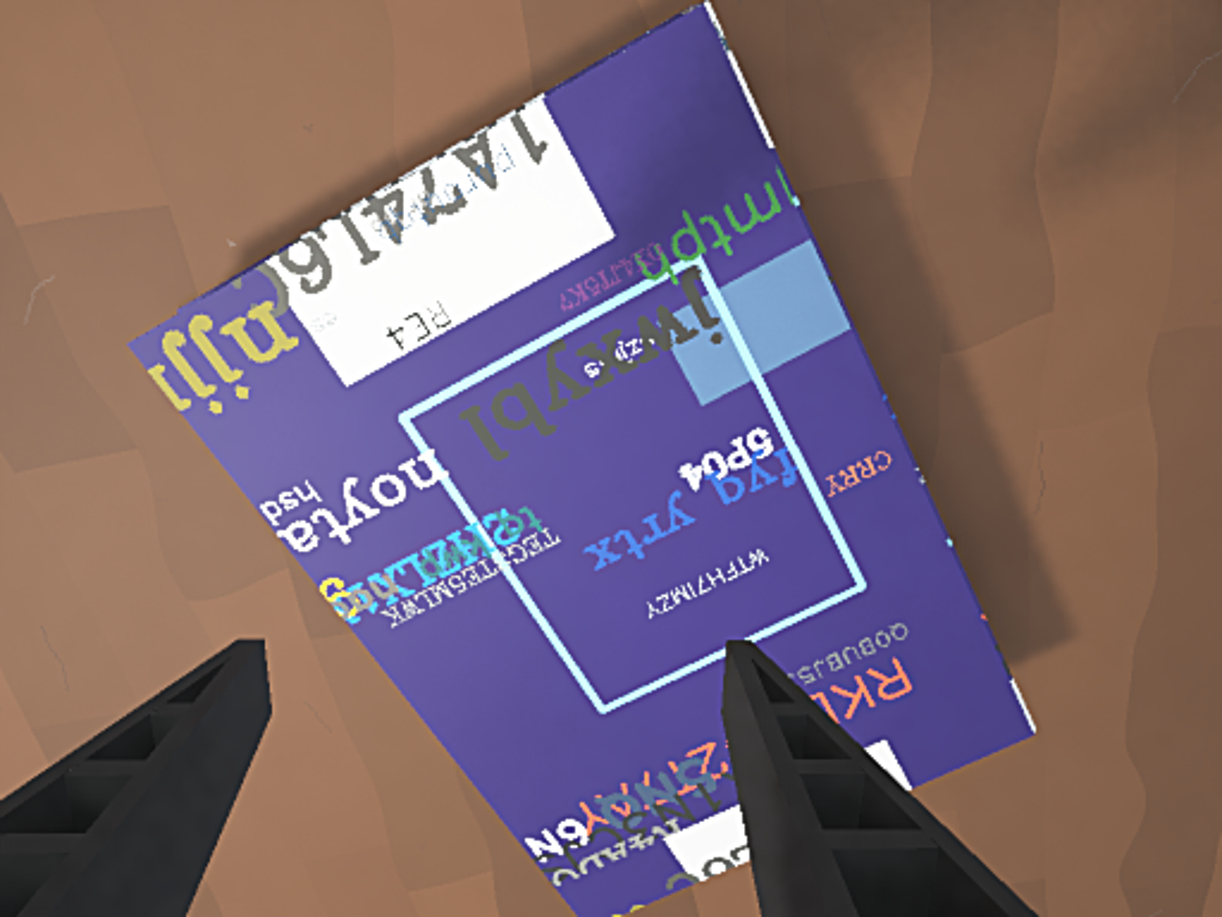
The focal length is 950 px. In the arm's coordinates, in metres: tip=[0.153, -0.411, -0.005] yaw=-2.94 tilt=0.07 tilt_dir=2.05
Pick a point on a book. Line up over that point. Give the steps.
Book: at (597, 466)
Where the gripper would land: (520, 453)
Error right in the image ~ 0.017 m
Error up in the image ~ -0.002 m
Image right, in the arm's axes = (cos(yaw), sin(yaw)) = (cos(-2.94), sin(-2.94)) = (-0.980, -0.200)
Image up, in the arm's axes = (-sin(yaw), cos(yaw)) = (0.200, -0.980)
Move = error right * image right + error up * image up = 0.017 * (-0.980, -0.200) + (-0.002) * (0.200, -0.980) = (-0.017, -0.001) m
New position = tip + move = (0.153, -0.411) + (-0.017, -0.001) = (0.136, -0.412) m
Length of the move = sqrt((-0.017)**2 + (-0.001)**2) = 0.017 m
Lined up to begin with (within 0.02 m)? 0.017 < 0.02, so yes
